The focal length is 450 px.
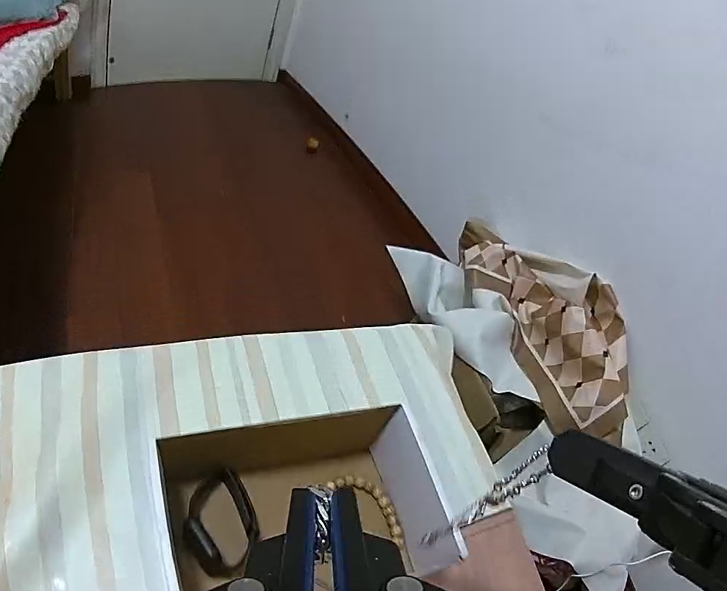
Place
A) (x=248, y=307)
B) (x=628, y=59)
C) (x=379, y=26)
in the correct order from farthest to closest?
(x=379, y=26) → (x=248, y=307) → (x=628, y=59)

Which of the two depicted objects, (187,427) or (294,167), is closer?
(187,427)

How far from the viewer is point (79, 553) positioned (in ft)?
0.738

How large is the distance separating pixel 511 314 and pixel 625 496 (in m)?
0.827

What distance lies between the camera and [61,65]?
4.875ft

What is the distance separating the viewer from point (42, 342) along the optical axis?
2.567ft

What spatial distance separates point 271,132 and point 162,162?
0.501m

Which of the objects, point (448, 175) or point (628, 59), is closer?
point (628, 59)

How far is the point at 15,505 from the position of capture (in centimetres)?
22.4

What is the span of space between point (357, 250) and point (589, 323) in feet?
2.339

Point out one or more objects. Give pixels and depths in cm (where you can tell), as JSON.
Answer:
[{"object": "chain", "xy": [320, 495]}, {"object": "box", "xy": [415, 472], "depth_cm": 30.1}]

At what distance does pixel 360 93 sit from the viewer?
5.191ft

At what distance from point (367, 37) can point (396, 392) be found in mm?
1489

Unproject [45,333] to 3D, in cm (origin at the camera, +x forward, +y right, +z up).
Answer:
(80.1, -68.2, -5.2)

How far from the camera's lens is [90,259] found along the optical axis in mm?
986

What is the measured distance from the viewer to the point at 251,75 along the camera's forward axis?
6.951 feet

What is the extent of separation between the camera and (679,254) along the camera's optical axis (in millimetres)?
674

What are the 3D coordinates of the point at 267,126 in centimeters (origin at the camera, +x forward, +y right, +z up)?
(175.8, -37.4, 71.3)
